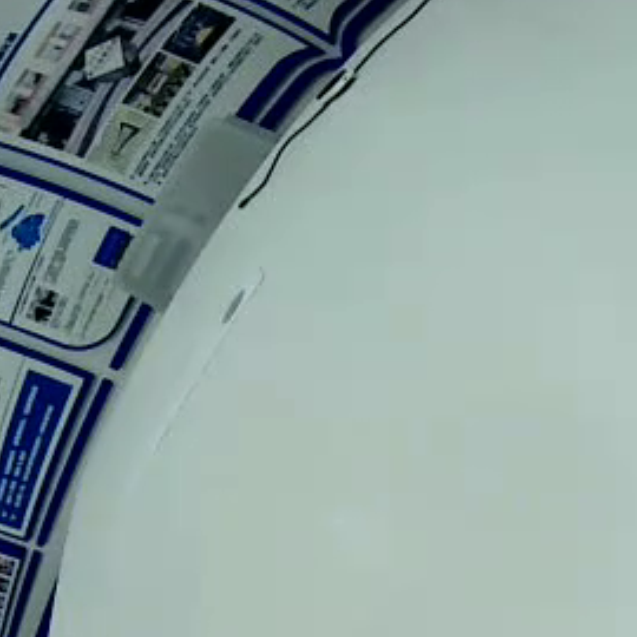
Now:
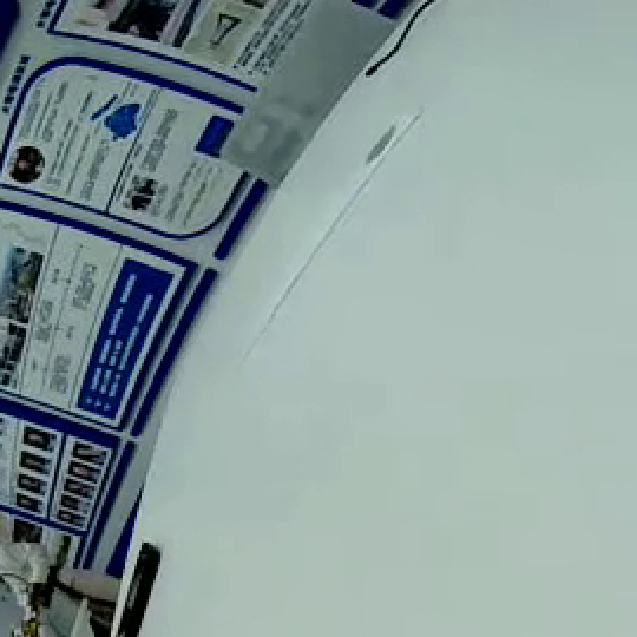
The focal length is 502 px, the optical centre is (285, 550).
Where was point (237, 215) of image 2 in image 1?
[130, 327]
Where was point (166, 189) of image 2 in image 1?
[66, 301]
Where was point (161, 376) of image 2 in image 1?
[63, 486]
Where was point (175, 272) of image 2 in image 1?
[74, 383]
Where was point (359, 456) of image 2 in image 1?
[201, 585]
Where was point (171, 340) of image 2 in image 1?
[71, 451]
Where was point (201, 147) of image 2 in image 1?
[99, 259]
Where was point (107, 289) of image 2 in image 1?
[11, 400]
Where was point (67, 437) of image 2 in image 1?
out of view
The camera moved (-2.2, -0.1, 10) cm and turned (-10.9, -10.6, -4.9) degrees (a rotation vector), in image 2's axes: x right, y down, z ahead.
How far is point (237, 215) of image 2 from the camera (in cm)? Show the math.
In image 1: (130, 327)
Lens distortion: too large to triangulate
Depth ≈ 173.7 cm
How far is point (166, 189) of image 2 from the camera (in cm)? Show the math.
In image 1: (66, 301)
Lens distortion: too large to triangulate
Depth ≈ 161.0 cm
